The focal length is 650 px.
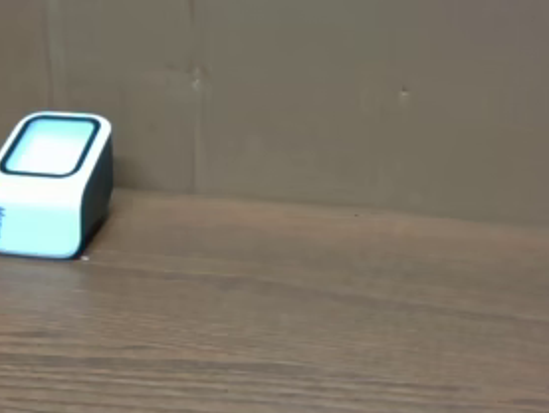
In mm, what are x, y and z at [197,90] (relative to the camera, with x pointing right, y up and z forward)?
(-75, 111, 615)

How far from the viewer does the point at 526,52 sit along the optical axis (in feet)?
1.848

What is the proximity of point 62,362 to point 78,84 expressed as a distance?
0.326m

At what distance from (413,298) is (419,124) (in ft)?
0.599

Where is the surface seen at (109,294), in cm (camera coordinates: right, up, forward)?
(-12.4, -6.6, 47.3)

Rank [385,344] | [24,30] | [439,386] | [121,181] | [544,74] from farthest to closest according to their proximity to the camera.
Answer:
[121,181] → [24,30] → [544,74] → [385,344] → [439,386]

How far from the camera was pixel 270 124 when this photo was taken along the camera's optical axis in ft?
2.028

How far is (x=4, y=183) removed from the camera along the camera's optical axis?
1.646 ft

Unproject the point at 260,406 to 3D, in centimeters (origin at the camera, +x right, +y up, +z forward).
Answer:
(-0.9, -11.6, 37.0)

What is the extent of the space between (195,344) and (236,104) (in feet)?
0.888

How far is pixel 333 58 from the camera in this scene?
0.586m

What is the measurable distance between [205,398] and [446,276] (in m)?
0.237

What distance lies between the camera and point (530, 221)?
0.622m

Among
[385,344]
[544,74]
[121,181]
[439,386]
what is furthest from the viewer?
[121,181]

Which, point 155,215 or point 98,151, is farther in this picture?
point 155,215

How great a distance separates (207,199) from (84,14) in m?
0.212

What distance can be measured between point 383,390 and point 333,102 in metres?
0.295

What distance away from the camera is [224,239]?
566 mm

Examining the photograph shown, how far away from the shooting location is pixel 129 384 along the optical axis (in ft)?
1.251

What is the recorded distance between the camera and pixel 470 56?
57.0 centimetres

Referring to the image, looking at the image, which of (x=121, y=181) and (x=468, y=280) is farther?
(x=121, y=181)

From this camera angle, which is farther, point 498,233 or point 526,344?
point 498,233

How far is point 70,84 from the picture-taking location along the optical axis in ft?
2.066
